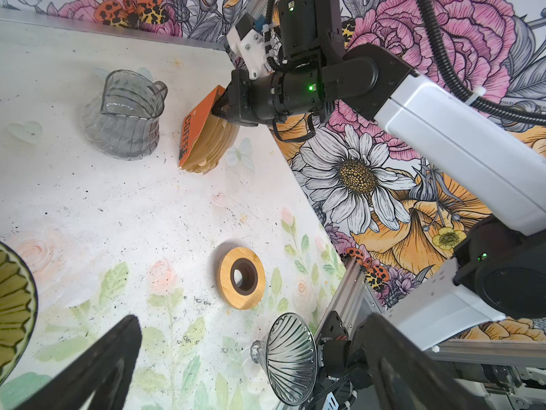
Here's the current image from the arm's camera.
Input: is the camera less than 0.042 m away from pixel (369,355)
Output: no
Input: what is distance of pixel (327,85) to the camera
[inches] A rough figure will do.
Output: 11 in
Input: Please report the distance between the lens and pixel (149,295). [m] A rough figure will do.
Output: 0.32 m
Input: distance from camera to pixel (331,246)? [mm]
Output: 686 mm
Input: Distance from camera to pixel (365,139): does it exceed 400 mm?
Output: yes
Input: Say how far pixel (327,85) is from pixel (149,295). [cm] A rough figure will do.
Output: 35 cm
